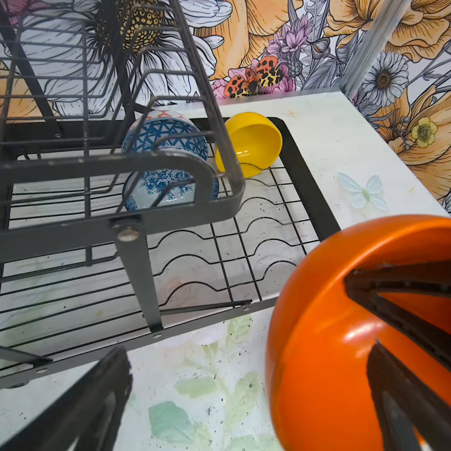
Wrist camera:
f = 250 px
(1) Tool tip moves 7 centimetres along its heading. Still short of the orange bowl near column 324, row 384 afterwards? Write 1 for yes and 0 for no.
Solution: 0
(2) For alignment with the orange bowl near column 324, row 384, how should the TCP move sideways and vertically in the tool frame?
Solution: 4.6 centimetres right, then 6.1 centimetres down
